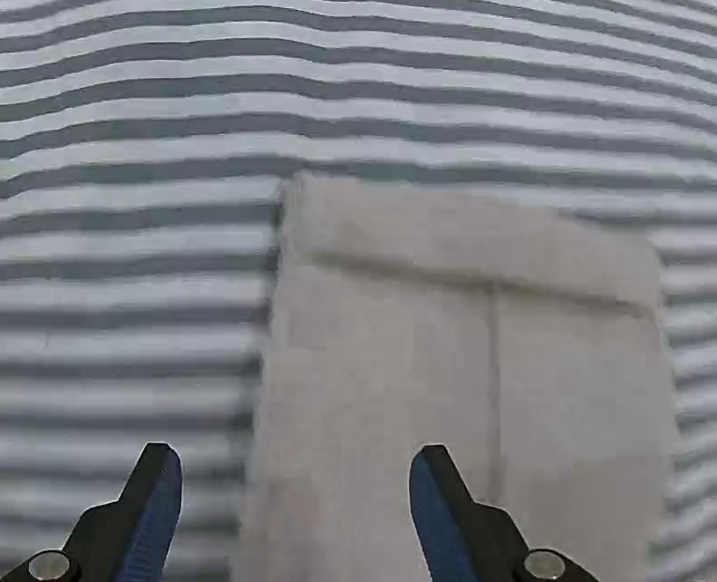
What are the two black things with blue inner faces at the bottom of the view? They are the fingers of a gripper.
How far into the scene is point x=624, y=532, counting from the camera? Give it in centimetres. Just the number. 19.2
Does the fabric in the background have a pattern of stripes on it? Yes, it has grey and white stripes.
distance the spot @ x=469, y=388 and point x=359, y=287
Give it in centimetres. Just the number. 5.3
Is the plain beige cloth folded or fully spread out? Folded
